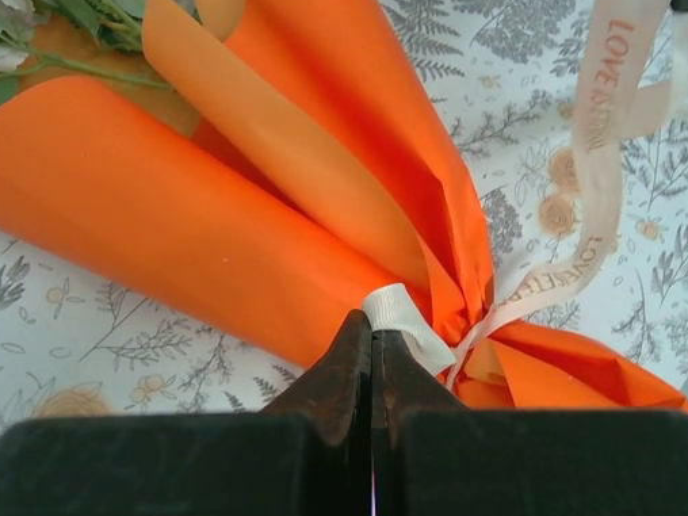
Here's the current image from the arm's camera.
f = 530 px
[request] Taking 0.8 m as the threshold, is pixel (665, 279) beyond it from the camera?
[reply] No
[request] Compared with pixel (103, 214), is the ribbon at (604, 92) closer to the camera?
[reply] Yes
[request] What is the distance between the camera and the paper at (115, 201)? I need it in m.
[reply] About 0.26 m
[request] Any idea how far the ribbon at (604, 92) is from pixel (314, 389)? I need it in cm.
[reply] About 18 cm
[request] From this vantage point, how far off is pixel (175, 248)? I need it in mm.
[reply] About 260 mm
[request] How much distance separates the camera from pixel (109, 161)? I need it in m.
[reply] About 0.26 m
